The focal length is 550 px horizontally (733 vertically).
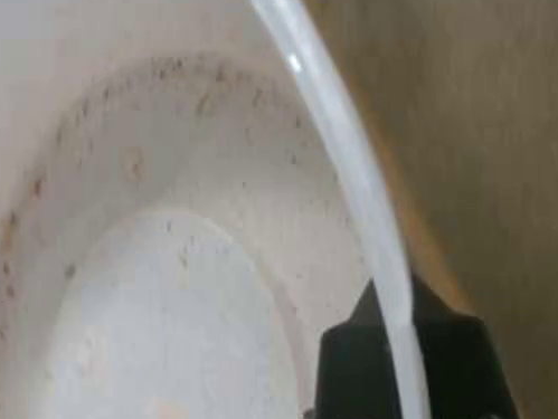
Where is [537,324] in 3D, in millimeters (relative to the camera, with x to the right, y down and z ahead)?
(427, 142, 853)

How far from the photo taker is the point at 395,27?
109.8 centimetres

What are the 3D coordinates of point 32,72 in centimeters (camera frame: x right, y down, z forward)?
(-8.3, -3.5, 20.3)

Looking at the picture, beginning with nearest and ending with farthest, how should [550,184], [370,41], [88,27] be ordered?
[88,27] → [550,184] → [370,41]

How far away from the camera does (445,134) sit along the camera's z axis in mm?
999

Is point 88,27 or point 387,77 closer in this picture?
point 88,27

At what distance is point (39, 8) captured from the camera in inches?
7.47

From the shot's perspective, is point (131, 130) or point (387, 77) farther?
point (387, 77)

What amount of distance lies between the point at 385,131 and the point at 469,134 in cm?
17.3

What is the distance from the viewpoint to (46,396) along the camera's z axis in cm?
22.2

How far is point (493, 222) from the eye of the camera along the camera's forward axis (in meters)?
0.92

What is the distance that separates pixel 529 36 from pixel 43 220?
901 mm

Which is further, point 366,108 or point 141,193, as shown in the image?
point 366,108

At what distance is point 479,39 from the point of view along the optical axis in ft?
3.21

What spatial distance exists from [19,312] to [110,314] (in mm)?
38

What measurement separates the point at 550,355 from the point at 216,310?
802 mm

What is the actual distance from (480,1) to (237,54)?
3.029 ft

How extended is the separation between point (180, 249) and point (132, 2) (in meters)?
0.06

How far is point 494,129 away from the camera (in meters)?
0.94

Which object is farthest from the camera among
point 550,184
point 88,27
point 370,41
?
point 370,41

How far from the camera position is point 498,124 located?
0.94 m

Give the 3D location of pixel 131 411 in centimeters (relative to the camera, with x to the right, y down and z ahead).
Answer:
(-5.4, 5.7, 20.9)

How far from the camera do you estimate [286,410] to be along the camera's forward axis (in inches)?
7.22
